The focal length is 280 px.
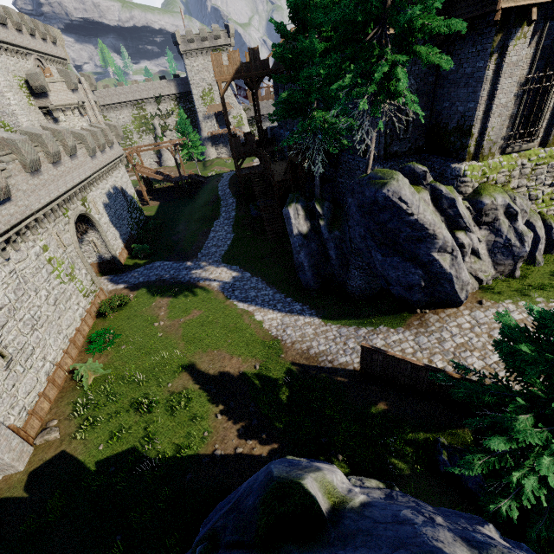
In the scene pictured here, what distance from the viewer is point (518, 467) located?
6.91 metres

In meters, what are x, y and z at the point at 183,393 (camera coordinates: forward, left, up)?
(14.30, 4.85, -6.01)

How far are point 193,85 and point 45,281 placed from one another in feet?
186

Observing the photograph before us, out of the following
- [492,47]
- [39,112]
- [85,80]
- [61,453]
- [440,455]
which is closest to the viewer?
[440,455]

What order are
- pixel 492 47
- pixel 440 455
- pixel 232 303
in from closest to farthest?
pixel 440 455 < pixel 492 47 < pixel 232 303

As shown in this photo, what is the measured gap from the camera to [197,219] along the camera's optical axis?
33.7m

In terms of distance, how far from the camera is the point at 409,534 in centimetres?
440

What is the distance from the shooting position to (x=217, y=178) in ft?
133

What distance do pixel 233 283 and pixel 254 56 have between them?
82.7 feet

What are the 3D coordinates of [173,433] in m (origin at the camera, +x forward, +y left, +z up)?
(12.74, 4.76, -7.19)

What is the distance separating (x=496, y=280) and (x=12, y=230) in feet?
83.5

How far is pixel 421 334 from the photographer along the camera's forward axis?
13.4 metres

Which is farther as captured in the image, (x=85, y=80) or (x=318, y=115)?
(x=85, y=80)

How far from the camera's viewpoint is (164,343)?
58.9ft

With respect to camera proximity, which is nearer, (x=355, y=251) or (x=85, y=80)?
(x=355, y=251)

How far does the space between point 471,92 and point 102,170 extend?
99.4 feet

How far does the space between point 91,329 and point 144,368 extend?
6.80m

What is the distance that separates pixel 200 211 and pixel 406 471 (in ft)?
107

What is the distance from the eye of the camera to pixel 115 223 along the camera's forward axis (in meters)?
28.8

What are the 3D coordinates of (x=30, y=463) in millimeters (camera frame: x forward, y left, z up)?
(12484, 11099, -8407)

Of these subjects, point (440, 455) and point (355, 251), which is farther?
point (355, 251)

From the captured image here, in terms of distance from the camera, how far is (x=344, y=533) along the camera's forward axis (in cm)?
478

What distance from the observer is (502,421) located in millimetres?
6395
